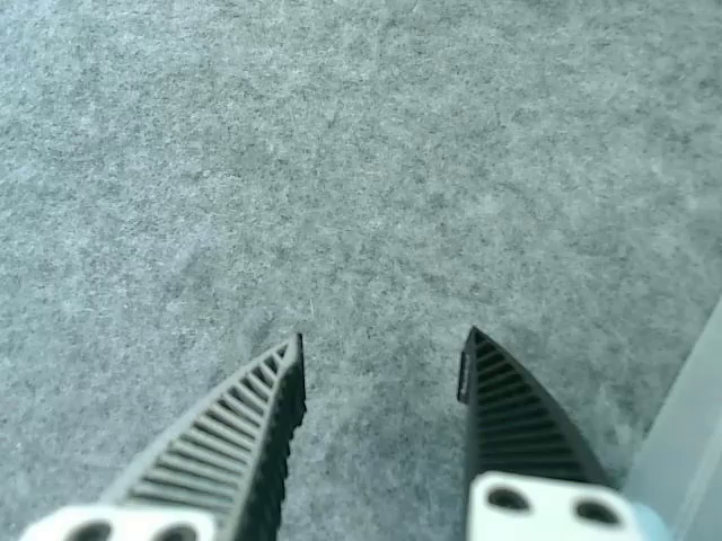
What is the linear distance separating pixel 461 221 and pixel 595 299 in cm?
5.4

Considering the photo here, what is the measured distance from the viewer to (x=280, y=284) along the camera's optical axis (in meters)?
0.187

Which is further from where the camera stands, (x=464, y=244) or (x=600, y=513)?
(x=464, y=244)

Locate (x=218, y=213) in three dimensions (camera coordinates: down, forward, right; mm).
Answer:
(-22, 194, -51)

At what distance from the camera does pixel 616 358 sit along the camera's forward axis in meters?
0.176

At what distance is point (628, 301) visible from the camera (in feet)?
0.590

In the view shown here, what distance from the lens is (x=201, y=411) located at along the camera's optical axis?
0.328ft

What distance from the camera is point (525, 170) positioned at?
0.630 ft

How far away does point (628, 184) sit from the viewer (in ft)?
0.622

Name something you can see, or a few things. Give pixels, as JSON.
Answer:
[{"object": "pouch", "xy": [690, 452]}]

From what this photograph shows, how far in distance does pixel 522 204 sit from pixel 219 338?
121 millimetres

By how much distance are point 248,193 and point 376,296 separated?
0.207 ft

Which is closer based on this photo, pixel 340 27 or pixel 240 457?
pixel 240 457

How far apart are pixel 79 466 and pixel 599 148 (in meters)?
0.220

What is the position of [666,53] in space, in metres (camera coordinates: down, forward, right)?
(-0.086, 0.203, 0.124)

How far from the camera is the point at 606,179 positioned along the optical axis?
0.625 ft

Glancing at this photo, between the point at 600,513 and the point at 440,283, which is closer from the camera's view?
the point at 600,513

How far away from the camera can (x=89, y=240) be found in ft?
0.636
